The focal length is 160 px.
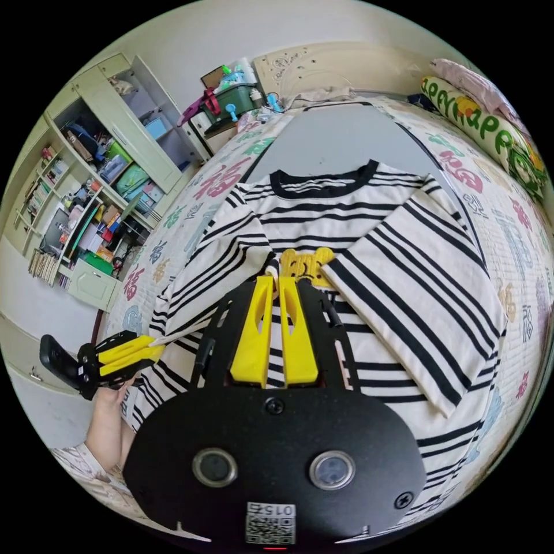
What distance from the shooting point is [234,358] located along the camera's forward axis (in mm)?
66

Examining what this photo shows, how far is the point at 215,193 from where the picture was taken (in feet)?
1.720

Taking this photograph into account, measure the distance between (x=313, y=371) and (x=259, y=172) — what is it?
55.0cm

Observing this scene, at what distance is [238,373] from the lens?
0.200 ft

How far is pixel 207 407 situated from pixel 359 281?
21.6 cm

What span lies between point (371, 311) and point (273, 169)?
471 mm

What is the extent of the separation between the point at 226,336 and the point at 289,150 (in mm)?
628

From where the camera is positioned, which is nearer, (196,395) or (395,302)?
(196,395)

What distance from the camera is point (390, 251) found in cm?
20.5

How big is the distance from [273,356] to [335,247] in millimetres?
185

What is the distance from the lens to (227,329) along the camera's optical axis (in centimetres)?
7.8

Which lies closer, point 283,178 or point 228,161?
point 283,178

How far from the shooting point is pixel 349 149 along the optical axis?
36.1 cm

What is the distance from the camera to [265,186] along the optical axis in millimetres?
376

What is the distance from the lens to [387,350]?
16.3 centimetres

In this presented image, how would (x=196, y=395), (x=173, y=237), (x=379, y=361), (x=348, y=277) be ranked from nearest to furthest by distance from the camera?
(x=196, y=395)
(x=379, y=361)
(x=348, y=277)
(x=173, y=237)

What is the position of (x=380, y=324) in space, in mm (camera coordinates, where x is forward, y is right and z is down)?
(175, 127, 52)

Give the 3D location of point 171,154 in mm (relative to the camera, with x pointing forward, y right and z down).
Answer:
(2057, -1957, -2354)

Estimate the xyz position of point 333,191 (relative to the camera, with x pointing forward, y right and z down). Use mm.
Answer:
(286, 110, -181)

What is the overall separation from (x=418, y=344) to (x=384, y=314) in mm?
60

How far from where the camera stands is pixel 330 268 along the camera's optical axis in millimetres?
222

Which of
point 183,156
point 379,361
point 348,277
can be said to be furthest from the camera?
point 183,156
